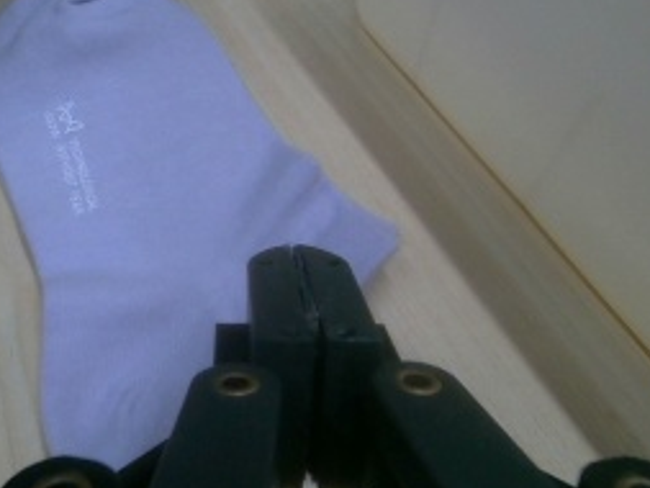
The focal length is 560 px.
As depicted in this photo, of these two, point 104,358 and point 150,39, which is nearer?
point 104,358

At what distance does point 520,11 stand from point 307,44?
83 millimetres

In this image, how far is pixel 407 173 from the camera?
182 millimetres

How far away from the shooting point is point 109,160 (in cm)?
16.5

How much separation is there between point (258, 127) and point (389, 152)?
4.3cm

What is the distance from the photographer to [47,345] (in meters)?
0.132

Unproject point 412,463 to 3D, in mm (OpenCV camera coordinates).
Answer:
(8, 21, 55)

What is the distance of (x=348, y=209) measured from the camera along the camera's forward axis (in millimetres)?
167

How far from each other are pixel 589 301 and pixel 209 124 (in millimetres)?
123

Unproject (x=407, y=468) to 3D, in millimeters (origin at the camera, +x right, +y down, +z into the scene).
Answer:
(8, 22, 56)

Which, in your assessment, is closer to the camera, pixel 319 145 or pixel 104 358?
pixel 104 358

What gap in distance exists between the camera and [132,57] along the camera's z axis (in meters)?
0.184

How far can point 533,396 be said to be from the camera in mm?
148

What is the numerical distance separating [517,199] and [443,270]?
34mm

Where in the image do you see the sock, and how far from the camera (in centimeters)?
[122,178], 16.2 centimeters

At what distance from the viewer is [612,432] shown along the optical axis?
0.147 meters

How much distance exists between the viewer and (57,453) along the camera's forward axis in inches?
4.70

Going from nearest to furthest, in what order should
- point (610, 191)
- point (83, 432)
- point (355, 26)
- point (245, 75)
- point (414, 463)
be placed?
1. point (414, 463)
2. point (83, 432)
3. point (610, 191)
4. point (245, 75)
5. point (355, 26)
